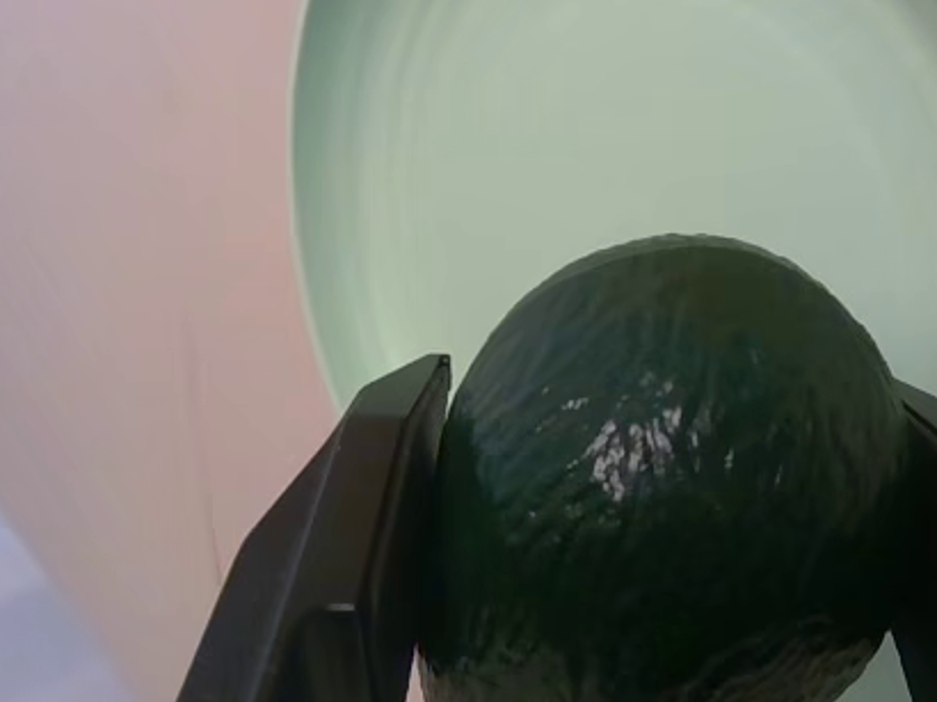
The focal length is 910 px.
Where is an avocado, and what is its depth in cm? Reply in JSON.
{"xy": [666, 552], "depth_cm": 8.5}
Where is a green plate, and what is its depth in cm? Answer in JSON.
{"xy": [606, 19], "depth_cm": 16.9}
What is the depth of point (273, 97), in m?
0.263
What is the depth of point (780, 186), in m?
0.152
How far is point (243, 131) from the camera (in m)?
0.281
